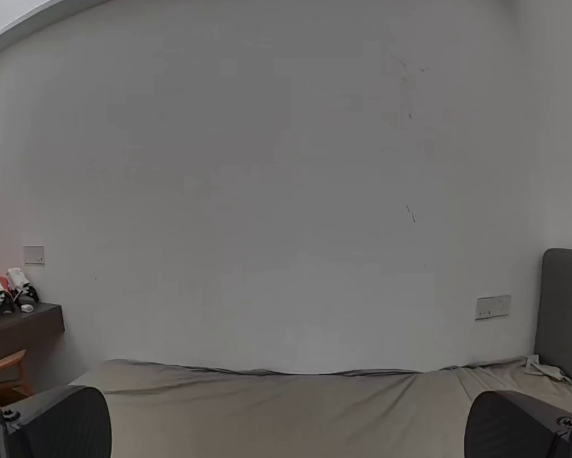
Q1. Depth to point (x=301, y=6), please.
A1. About 1170 millimeters.

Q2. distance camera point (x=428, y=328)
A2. About 1163 millimeters.

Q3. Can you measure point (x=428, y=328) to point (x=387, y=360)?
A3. About 211 millimeters.

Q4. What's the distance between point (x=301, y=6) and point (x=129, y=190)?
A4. About 1086 millimeters.

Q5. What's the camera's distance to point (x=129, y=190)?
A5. About 1250 millimeters.

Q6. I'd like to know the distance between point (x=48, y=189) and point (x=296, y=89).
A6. About 1271 millimeters.

